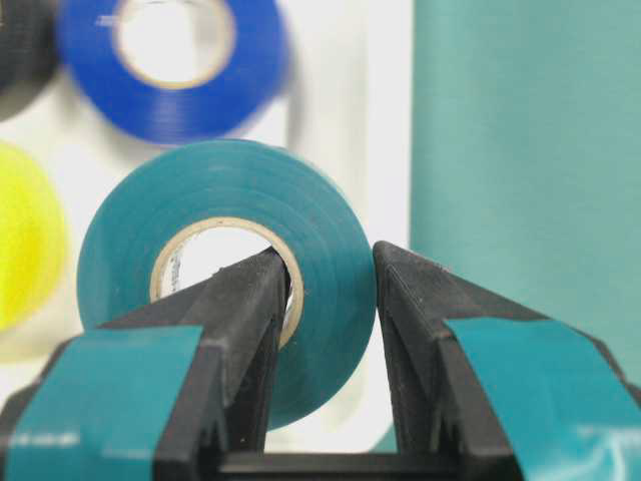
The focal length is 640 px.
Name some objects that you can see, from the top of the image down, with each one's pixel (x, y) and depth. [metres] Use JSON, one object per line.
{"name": "blue tape roll", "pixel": [255, 70], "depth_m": 0.209}
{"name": "yellow tape roll", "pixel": [33, 245], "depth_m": 0.215}

